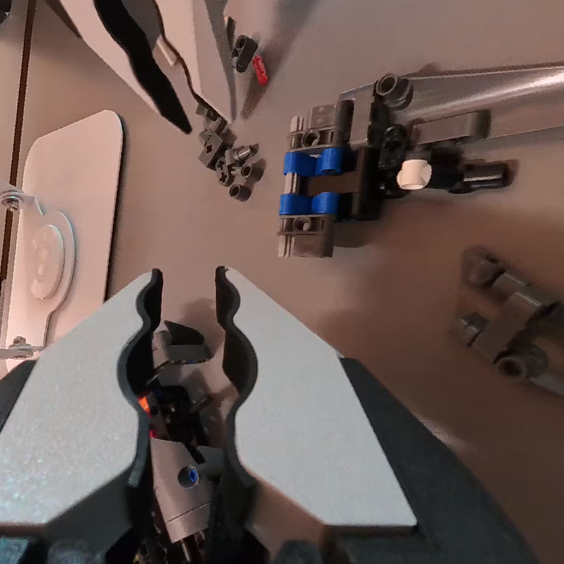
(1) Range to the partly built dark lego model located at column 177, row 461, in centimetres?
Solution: approx. 17.0 centimetres
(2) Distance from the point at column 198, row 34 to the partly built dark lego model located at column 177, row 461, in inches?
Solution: approx. 6.9 inches
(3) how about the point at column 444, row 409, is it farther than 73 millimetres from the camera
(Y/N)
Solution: Y
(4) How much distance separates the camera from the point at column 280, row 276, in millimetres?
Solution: approx. 205 millimetres
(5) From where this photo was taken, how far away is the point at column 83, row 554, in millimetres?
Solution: approx. 51 millimetres
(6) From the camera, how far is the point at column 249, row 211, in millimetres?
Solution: approx. 222 millimetres
